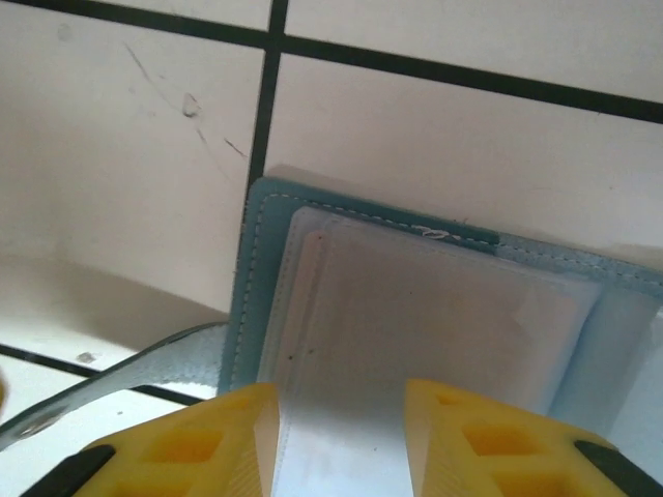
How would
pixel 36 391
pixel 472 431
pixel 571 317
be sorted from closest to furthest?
pixel 472 431
pixel 571 317
pixel 36 391

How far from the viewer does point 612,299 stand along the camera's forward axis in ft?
0.298

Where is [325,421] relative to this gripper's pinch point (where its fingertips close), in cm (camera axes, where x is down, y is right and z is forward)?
(0.9, -0.3, 1.1)

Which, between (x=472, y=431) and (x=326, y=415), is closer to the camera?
(x=472, y=431)

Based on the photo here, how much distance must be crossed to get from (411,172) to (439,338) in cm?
3.9

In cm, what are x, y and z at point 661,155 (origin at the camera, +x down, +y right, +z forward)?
(-2.1, 7.0, 8.6)

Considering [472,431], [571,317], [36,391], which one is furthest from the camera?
[36,391]

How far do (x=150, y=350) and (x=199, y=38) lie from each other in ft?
0.271

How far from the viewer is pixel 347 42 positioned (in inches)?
3.52

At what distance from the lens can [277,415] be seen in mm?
93

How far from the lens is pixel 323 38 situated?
90 mm

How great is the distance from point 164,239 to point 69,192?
1.13 inches

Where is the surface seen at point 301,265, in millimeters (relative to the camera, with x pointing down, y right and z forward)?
(3, -7, 97)

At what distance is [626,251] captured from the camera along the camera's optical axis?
0.092 m

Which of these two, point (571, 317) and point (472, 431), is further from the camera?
point (571, 317)

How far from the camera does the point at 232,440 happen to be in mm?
66

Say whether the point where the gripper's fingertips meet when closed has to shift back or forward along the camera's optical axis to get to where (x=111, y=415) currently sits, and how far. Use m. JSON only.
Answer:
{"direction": "forward", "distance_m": 0.034}

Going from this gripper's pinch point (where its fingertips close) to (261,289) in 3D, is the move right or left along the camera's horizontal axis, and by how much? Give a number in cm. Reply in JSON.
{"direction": "left", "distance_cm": 2.0}

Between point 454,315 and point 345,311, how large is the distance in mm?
25

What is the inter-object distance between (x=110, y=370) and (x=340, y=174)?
0.086 m

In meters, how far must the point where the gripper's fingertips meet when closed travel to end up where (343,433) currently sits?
0.016

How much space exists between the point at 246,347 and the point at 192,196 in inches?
1.65

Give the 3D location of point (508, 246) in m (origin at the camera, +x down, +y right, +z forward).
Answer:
(-0.001, 0.041, 0.094)

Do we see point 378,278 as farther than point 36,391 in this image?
No

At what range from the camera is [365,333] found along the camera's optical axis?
0.097 metres

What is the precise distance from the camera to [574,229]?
93 millimetres

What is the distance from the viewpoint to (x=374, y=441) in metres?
0.103
